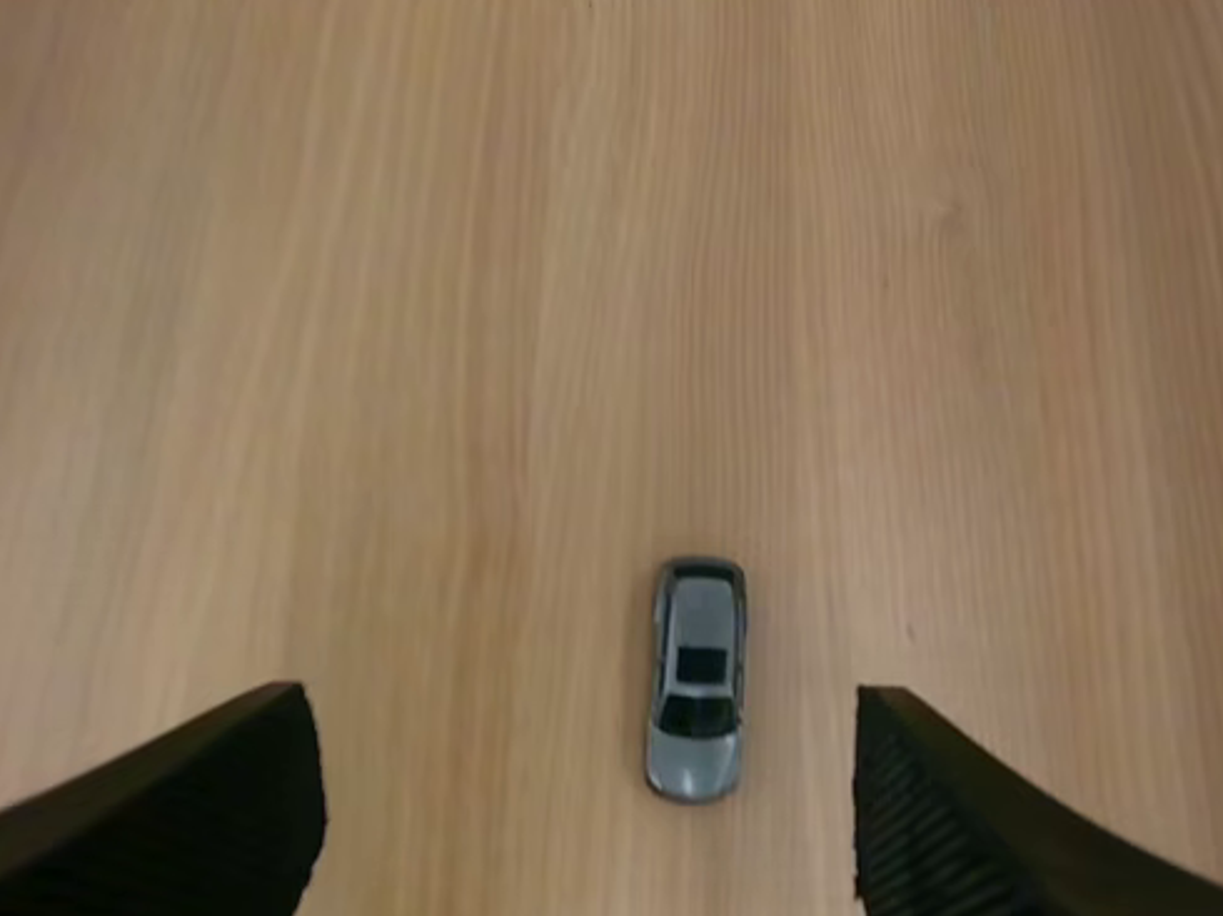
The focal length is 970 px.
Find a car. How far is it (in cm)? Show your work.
Location: (700, 607)
Edge pixels: (693, 802), (700, 558)
Size in pixels = √((700 - 693)² + (802 - 558)²) = 244 px
True size ≈ 6.6 cm
Depth = focal length · true size / size in pixels = 970 · 6.6 / 244 = 26.2 cm
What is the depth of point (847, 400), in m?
0.318
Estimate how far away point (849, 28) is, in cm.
36.0
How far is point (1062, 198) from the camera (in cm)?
35.6
